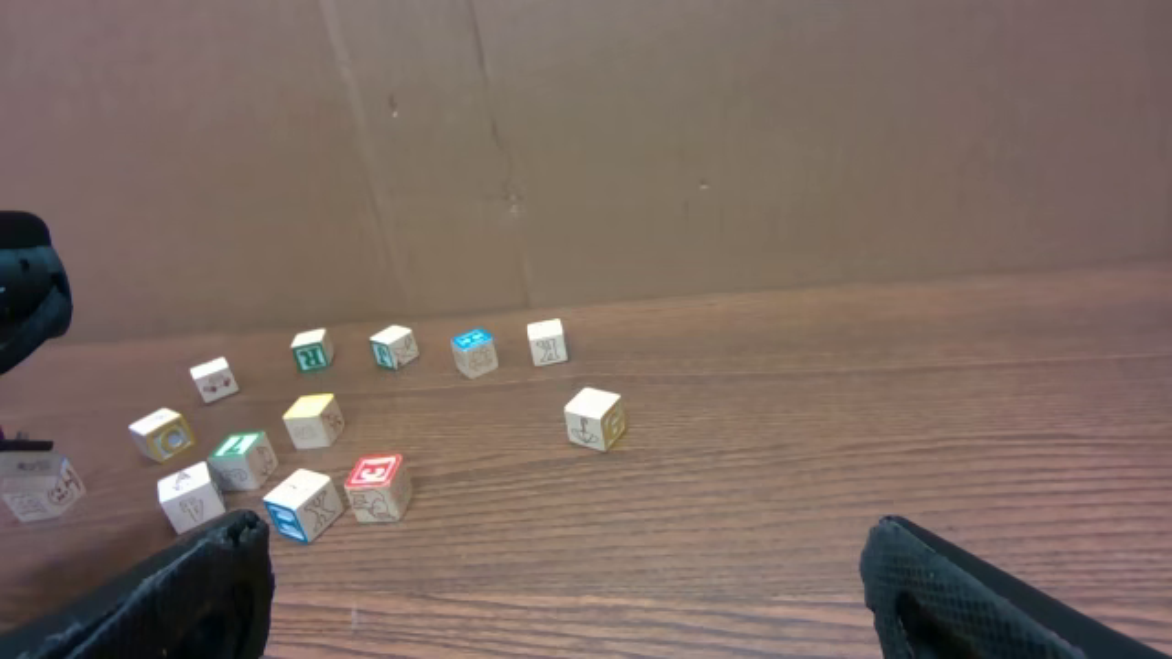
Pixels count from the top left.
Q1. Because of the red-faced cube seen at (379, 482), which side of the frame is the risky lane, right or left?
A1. left

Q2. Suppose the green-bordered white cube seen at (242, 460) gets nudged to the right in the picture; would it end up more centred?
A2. yes

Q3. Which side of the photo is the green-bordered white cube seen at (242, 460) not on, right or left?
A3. right

